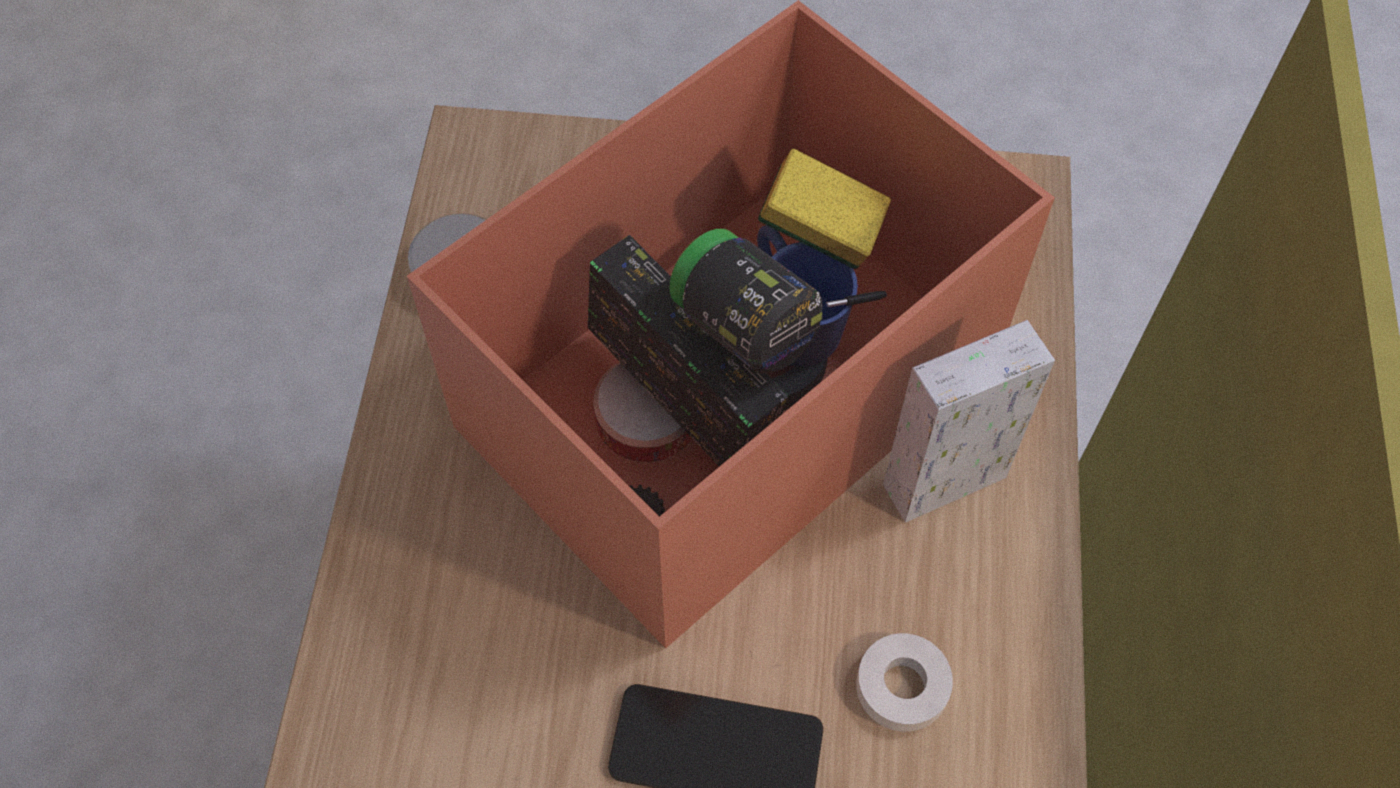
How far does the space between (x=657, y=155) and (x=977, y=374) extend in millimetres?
307

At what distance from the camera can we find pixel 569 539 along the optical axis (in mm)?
1127

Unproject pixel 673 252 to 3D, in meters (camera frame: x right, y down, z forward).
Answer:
(-0.023, -0.122, 1.258)

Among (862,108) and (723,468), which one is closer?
(723,468)

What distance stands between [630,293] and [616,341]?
7.5cm

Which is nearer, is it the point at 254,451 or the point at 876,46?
the point at 254,451

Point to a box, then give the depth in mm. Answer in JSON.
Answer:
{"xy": [677, 354], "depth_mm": 1071}

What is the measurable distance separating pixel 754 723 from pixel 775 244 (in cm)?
37.3

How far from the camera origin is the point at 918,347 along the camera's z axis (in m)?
1.049

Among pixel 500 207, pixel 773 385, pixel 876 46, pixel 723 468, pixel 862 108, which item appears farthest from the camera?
pixel 876 46

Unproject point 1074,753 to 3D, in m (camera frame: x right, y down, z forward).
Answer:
(0.274, 0.263, 1.066)

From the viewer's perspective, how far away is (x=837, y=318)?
1127 mm

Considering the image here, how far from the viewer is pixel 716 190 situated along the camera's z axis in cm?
123.7

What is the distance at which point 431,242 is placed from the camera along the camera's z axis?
4.090 feet

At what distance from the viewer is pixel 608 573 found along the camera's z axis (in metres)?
1.096

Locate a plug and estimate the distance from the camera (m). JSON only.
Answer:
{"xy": [858, 299], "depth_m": 1.127}

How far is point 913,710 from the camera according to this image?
3.484 ft

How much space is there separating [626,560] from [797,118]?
0.427m

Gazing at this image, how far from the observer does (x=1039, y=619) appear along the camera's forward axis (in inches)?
43.96
